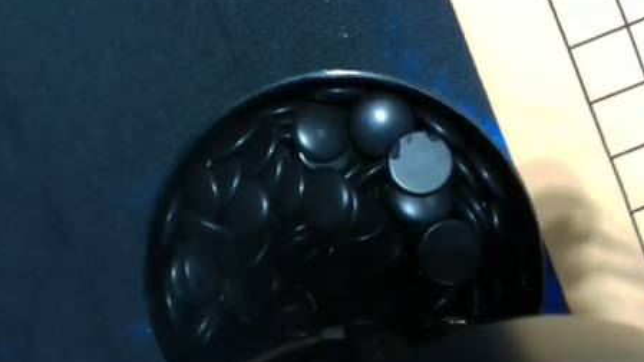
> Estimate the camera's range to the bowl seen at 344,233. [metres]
0.218 m
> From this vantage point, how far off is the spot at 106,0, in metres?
0.250 m
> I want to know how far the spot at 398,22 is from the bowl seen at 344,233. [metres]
0.090 m
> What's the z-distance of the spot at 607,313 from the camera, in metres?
0.267 m
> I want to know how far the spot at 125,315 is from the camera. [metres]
0.262 m
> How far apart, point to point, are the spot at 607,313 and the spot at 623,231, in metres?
0.033 m
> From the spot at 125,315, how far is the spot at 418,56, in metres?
0.157 m
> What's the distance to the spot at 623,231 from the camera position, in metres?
0.264 m
